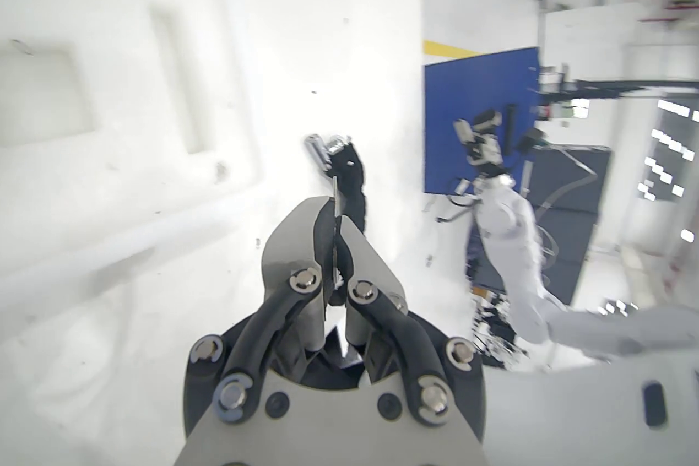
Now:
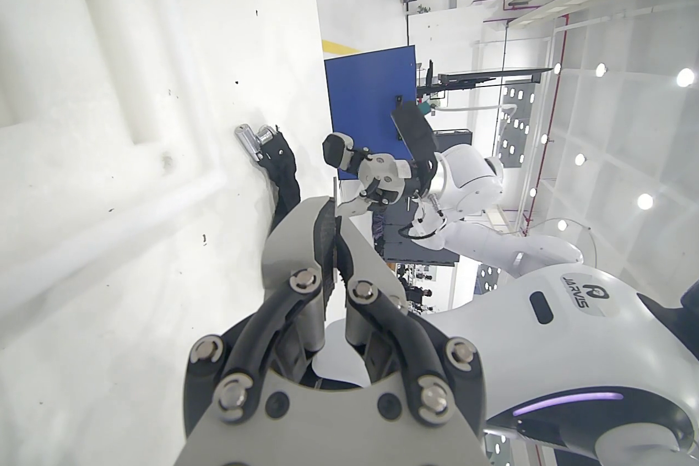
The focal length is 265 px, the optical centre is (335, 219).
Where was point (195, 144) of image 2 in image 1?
[250, 155]
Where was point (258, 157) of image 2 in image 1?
[327, 167]
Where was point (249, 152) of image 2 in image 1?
[317, 162]
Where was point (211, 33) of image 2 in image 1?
[291, 44]
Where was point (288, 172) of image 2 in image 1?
[355, 184]
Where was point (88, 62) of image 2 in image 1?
[152, 79]
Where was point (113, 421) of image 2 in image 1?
[143, 391]
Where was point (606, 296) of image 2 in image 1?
out of view
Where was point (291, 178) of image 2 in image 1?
[357, 190]
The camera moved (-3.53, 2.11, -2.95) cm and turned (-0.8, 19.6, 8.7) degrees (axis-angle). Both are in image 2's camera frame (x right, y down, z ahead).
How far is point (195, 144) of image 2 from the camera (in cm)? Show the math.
In image 1: (250, 155)
Lens distortion: small
Corrected for the turn = (250, 155) rotated by (0.8, -19.6, -8.7) degrees = (120, 162)
Disparity in x = 120 - 195 = -75 px
Pixels from centre = 120 - 335 = -215 px
Depth = (focal length * move right - pixels from centre * move ahead) / disparity = (265 * (-3.53) - (-215) * (-2.95)) / (-75) = (-935.45 - 634.25) / (-75) = -1569.7 / (-75) = 20.9 cm
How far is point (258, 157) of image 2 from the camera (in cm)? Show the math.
In image 1: (327, 167)
Lens distortion: small
Corrected for the turn = (327, 167) rotated by (0.8, -19.6, -8.7) degrees = (223, 168)
Disparity in x = 223 - 258 = -35 px
Pixels from centre = 223 - 335 = -112 px
Depth = (focal length * move right - pixels from centre * move ahead) / disparity = (265 * (-3.53) - (-112) * (-2.95)) / (-35) = (-935.45 - 330.4) / (-35) = -1265.85 / (-35) = 36.2 cm
